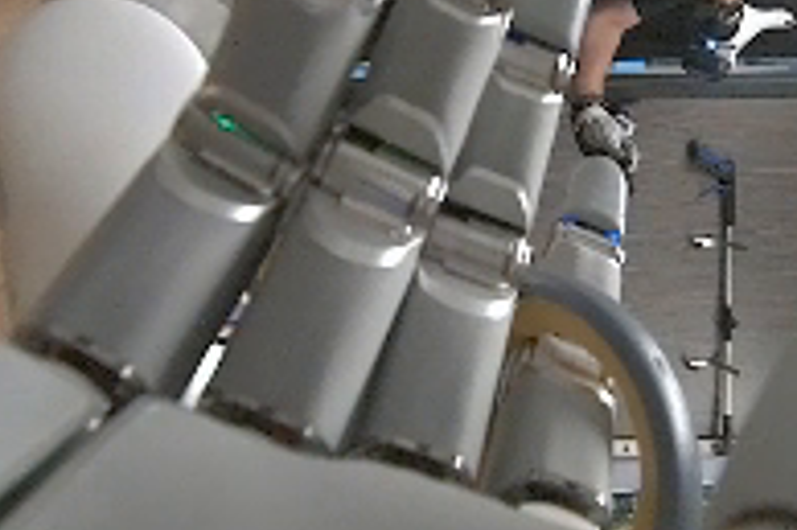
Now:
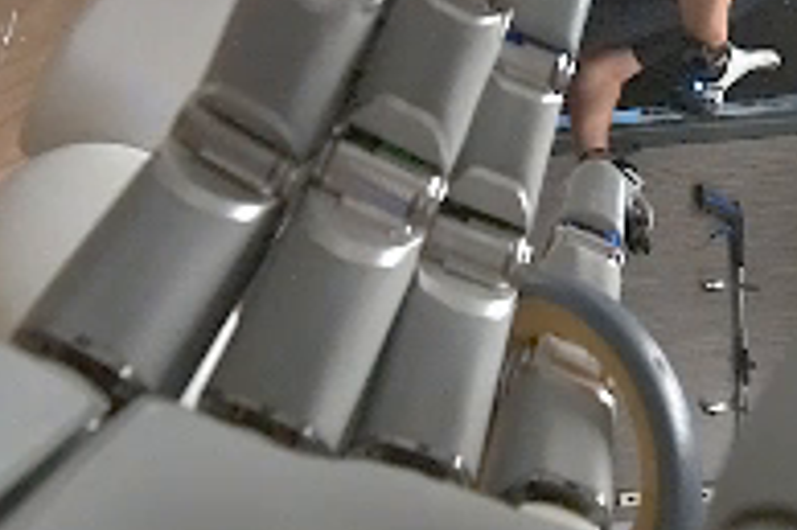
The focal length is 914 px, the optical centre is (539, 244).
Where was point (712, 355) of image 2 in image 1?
[697, 310]
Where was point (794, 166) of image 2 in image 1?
[791, 128]
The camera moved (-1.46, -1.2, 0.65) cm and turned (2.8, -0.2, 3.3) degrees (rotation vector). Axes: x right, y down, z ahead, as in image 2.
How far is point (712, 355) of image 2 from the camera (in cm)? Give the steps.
In image 1: (697, 310)
Lens distortion: small, but non-square pixels can throw off triangulation
Depth by eye ~ 218.0 cm
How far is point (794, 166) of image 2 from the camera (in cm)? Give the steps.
In image 1: (791, 128)
Lens distortion: small, but non-square pixels can throw off triangulation
Depth by eye ~ 211.7 cm
